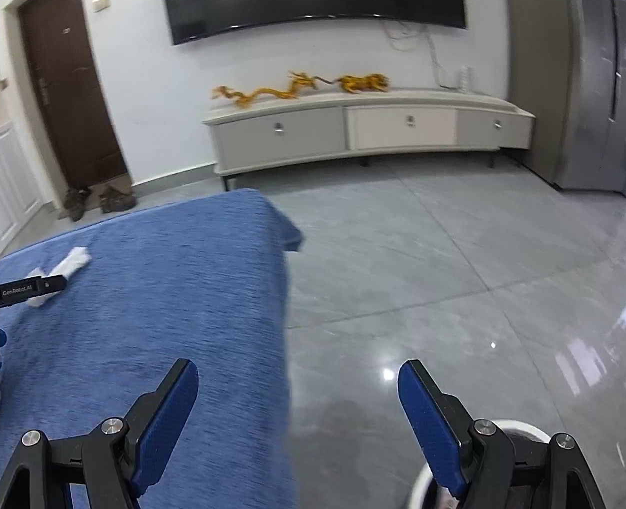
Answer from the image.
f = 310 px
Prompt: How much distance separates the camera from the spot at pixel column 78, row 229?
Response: 0.418 meters

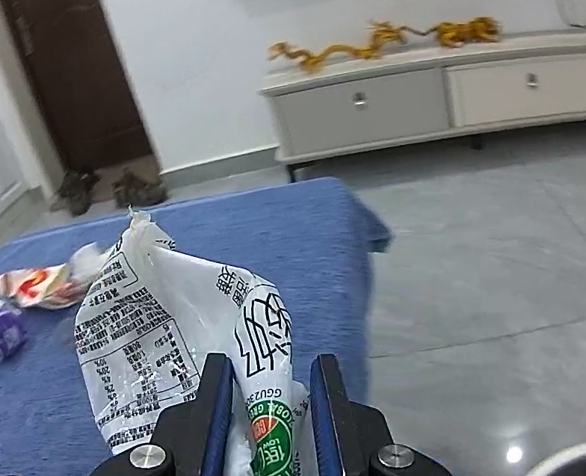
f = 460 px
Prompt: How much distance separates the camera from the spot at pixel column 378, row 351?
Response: 0.947 meters

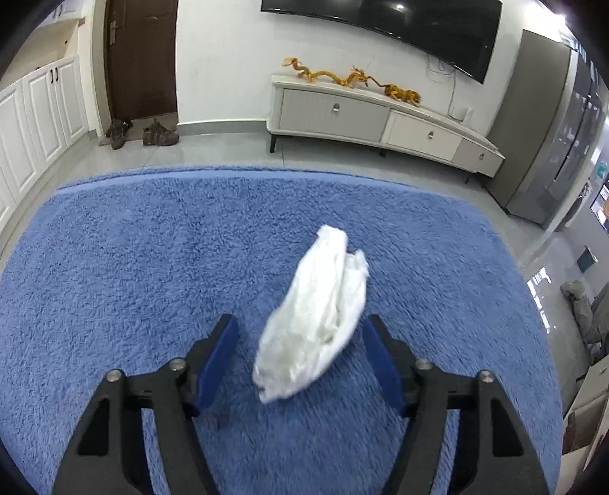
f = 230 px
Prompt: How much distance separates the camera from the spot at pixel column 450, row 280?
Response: 0.165 meters

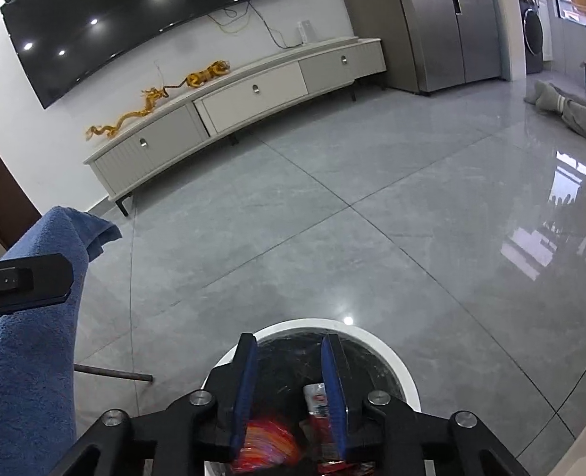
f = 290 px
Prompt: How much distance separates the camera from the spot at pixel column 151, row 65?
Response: 1.307 meters

